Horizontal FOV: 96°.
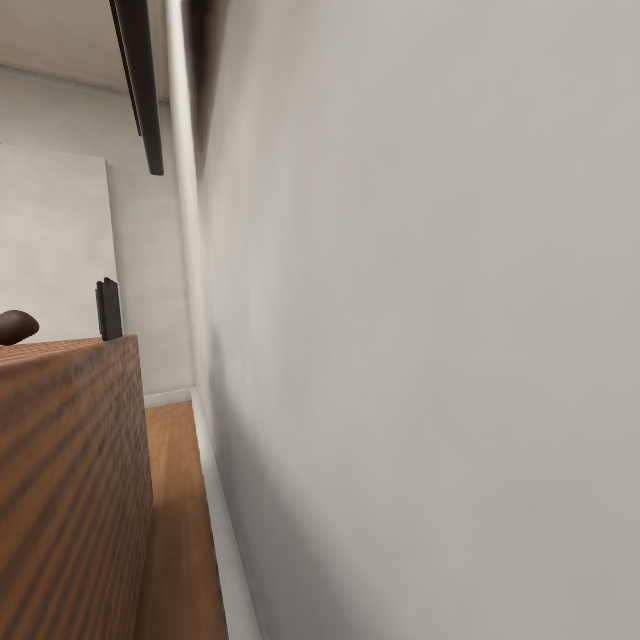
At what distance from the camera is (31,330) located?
971 mm

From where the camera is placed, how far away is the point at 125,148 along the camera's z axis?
271.5 cm

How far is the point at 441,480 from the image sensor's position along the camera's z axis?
0.411 ft

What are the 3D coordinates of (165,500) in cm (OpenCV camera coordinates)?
(-67.8, 79.2, 125.3)

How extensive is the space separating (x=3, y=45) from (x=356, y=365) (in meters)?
3.82

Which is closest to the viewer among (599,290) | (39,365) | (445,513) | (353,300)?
(599,290)

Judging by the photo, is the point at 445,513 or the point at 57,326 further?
the point at 57,326

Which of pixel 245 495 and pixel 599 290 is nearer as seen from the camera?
pixel 599 290

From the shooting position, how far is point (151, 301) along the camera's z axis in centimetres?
279.6

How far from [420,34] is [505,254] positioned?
9.9cm

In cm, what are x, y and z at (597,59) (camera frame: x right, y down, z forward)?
(6.8, -6.4, 7.0)

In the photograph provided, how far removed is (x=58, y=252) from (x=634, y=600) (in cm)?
332.7

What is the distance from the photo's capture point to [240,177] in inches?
16.39

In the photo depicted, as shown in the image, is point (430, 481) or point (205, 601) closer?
point (430, 481)

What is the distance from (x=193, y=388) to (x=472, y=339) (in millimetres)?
3164

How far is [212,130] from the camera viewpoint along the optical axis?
24.01 inches

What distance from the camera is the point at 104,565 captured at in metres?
0.53

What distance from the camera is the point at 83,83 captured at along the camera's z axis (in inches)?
101.55

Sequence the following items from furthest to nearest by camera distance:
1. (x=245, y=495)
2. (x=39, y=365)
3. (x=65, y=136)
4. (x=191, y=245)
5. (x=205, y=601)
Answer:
(x=65, y=136) → (x=191, y=245) → (x=205, y=601) → (x=245, y=495) → (x=39, y=365)

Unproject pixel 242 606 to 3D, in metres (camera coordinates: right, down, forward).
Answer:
(-0.181, 0.668, 0.666)

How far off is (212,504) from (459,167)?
127.0 centimetres

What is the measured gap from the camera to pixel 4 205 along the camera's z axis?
7.429 feet

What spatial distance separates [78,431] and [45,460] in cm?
12.6
